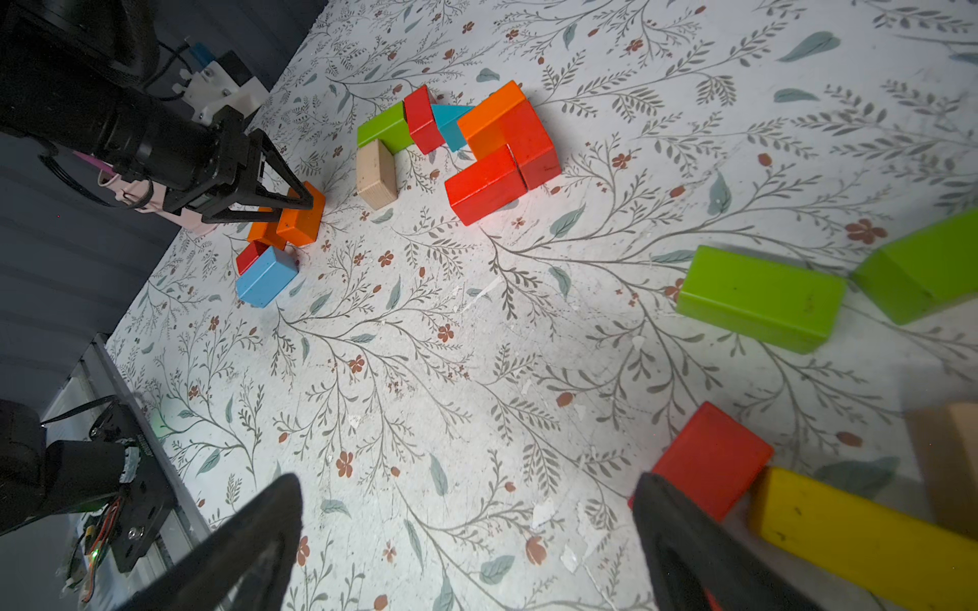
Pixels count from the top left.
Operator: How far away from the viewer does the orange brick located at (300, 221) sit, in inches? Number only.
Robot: 14.8
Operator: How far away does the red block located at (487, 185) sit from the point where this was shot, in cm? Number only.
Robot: 26.9
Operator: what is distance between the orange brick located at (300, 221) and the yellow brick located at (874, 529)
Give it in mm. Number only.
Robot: 449
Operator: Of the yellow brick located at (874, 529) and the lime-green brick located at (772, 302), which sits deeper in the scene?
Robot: lime-green brick
